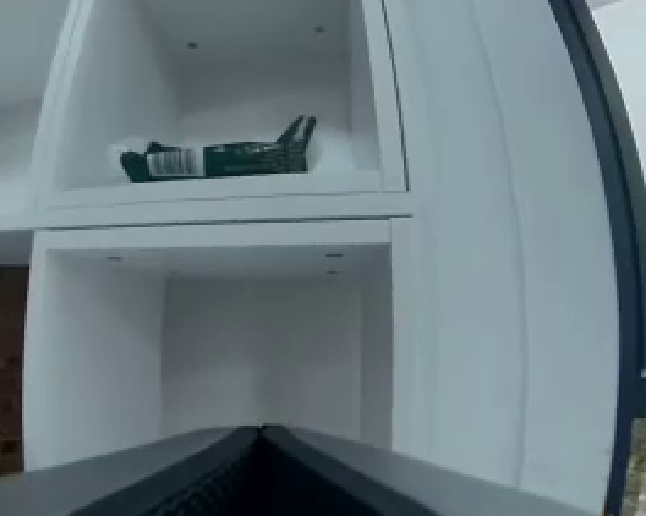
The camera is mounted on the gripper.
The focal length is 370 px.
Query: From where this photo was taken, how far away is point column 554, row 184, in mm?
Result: 373 millimetres
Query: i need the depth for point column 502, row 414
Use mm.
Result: 376 millimetres
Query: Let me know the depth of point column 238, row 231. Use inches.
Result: 9.1 inches
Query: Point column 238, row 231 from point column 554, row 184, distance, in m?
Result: 0.342 metres
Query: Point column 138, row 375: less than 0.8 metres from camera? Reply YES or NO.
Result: YES
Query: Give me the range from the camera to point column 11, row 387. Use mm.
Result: 737 millimetres
